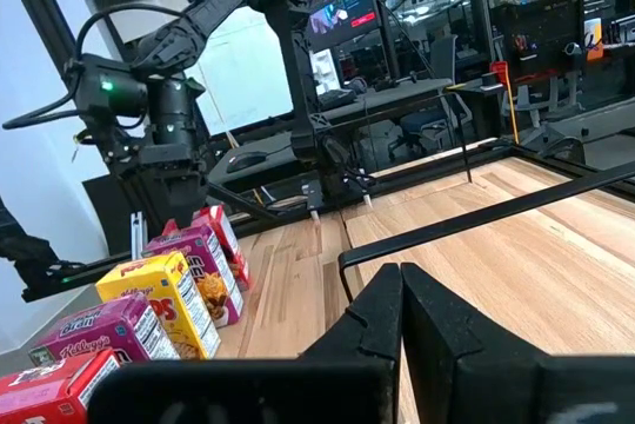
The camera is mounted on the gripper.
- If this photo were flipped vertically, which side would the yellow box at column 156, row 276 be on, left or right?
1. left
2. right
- 1
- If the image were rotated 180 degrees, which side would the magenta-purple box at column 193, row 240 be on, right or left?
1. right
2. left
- 1
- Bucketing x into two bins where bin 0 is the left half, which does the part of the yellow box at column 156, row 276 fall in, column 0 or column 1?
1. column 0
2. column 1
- 1
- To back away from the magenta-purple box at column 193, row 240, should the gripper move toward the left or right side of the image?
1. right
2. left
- 1
